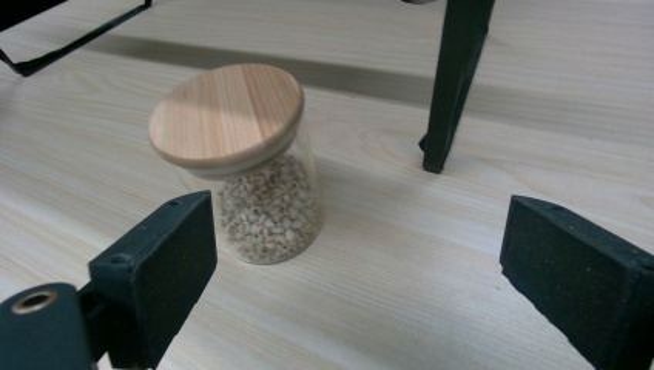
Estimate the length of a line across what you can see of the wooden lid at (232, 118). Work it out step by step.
Physical size ≈ 6.3 cm
Edge pixels: (153, 145), (302, 95)
Apparent size = √((302 - 153)² + (145 - 95)²) = 157 px
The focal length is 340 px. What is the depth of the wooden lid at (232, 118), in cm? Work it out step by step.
Distance from the camera = focal length · physical size / apparent size = 340 · 6.3 / 157 = 13.6 cm
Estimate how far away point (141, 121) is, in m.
0.294
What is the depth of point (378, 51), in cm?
32.5
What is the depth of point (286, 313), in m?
0.169
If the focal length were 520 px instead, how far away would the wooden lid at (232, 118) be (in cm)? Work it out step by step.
Distance from the camera = focal length · physical size / apparent size = 520 · 6.3 / 157 = 20.9 cm
